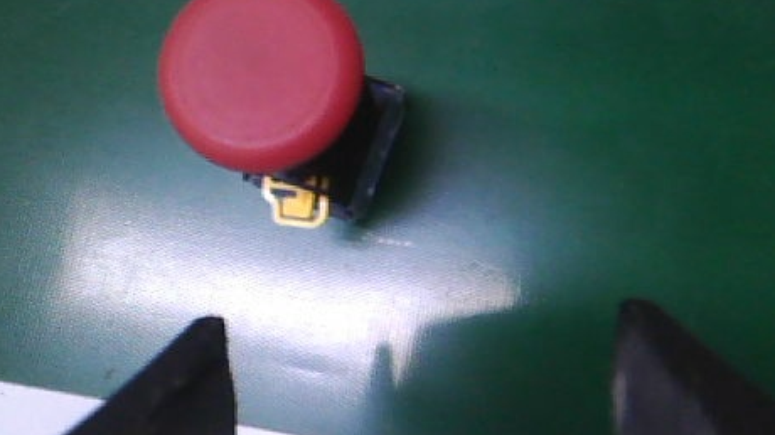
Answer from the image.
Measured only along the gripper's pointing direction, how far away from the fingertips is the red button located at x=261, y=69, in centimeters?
4.0 centimeters
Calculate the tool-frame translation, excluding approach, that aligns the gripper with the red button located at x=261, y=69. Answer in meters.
left by 0.029 meters, up by 0.033 meters
